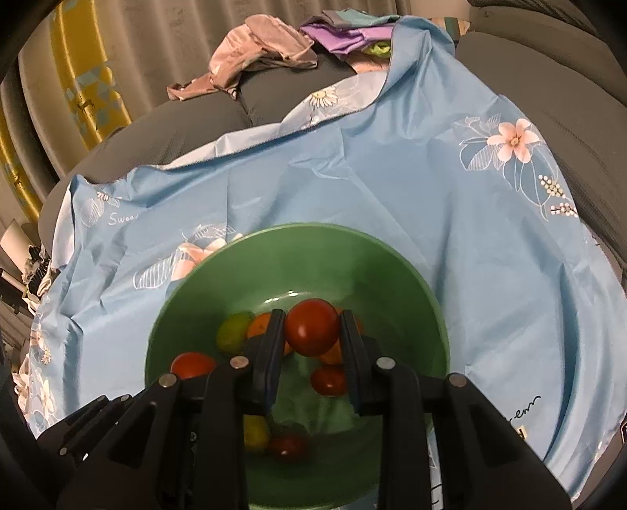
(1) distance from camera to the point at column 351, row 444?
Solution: 13.7 centimetres.
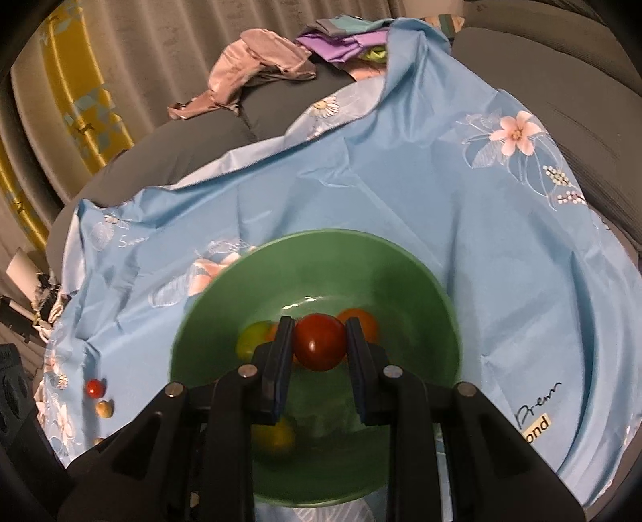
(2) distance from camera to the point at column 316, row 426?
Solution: 16.8 centimetres.
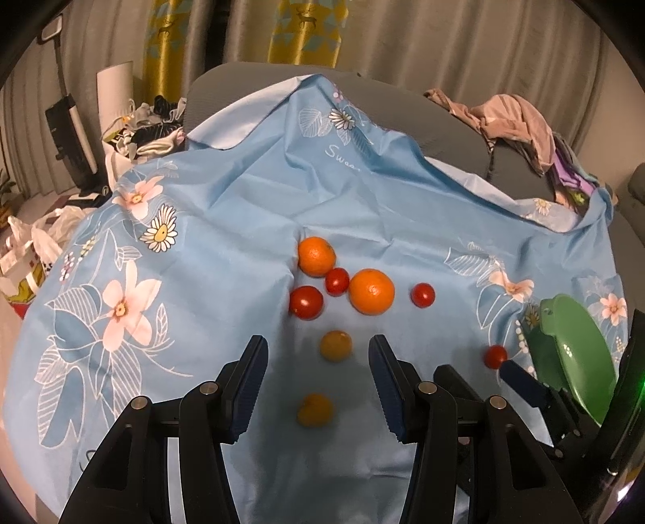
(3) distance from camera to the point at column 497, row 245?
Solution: 38.6 centimetres.
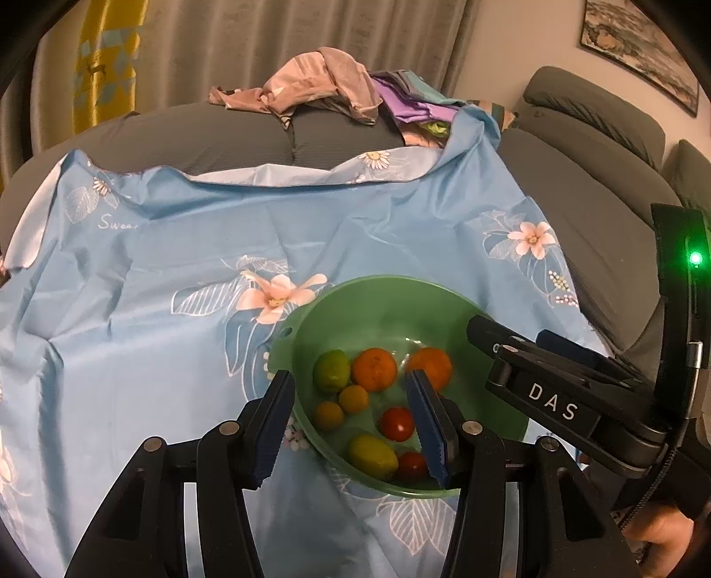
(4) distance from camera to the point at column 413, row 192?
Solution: 54.1 centimetres.
